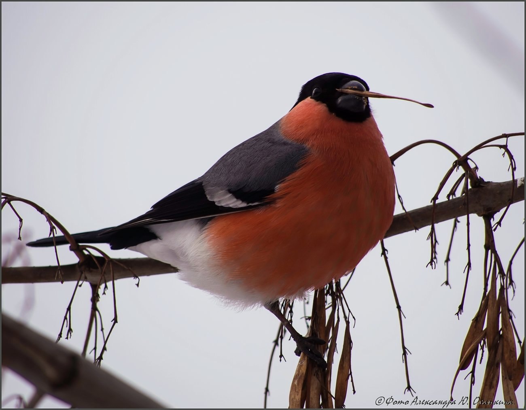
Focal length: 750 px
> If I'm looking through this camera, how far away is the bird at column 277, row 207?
0.272 m
